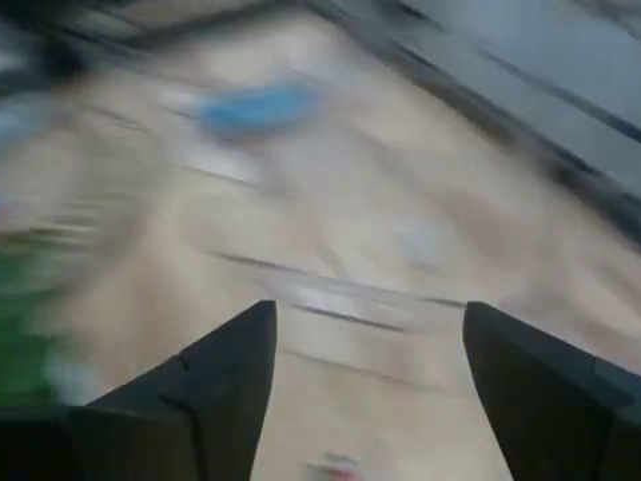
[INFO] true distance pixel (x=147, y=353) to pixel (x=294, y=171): 20.6 cm
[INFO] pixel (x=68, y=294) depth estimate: 33.4 cm
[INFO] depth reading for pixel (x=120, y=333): 30.9 cm
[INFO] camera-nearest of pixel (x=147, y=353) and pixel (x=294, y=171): pixel (x=147, y=353)
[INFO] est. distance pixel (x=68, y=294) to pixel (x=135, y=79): 35.2 cm
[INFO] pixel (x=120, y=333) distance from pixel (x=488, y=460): 24.9 cm
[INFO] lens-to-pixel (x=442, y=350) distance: 27.5 cm
